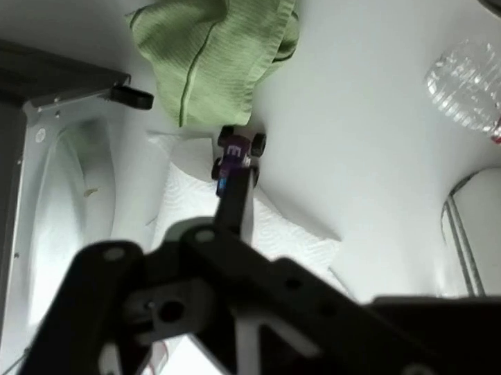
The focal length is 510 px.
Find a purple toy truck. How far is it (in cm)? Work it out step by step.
Pixel: (241, 149)
Edge pixels: (216, 159), (258, 168)
Size in the image = sqrt((258 - 216)**2 + (168 - 159)**2) = 43 px
Real size ~ 5.1 cm
Depth = focal length * real size / size in the image = 510 * 5.1 / 43 = 60.5 cm
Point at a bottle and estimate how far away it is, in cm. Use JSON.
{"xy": [490, 102], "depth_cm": 54.1}
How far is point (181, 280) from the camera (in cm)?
11.2
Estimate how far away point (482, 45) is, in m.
0.533
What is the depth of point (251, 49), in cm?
49.6
